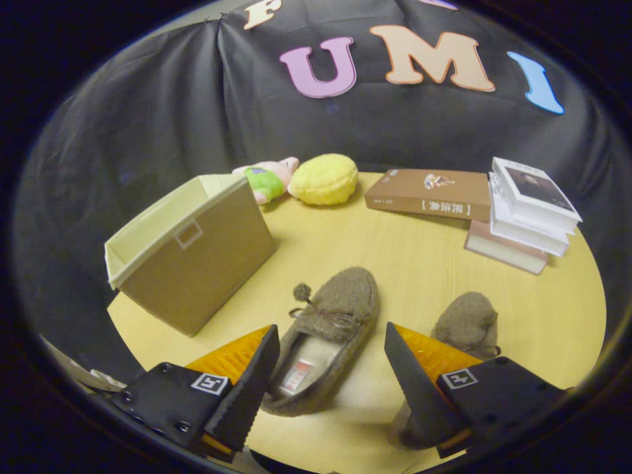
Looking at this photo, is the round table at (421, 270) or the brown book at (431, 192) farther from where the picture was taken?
The brown book.
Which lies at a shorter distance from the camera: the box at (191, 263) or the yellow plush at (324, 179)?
The box.
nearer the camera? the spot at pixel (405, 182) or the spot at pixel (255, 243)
The spot at pixel (255, 243).
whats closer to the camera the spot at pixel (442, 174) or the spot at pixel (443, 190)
The spot at pixel (443, 190).
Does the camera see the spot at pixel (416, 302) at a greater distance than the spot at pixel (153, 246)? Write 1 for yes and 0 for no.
1
